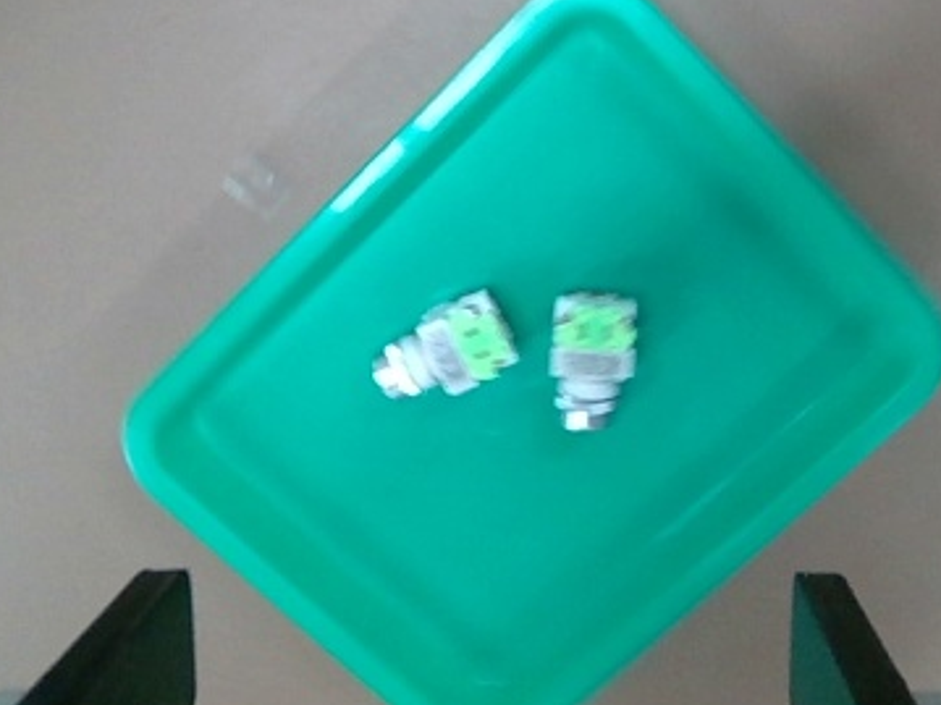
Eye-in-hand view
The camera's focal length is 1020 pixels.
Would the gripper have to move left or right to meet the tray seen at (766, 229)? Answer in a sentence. Relative to the end effector, the tray falls on the right.
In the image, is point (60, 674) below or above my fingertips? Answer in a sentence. Point (60, 674) appears below the fingertips in the image.
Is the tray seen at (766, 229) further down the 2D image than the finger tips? No.
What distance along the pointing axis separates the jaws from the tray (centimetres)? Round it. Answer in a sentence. In the pointing direction, the distance still to close between the jaws and the tray is 33cm.
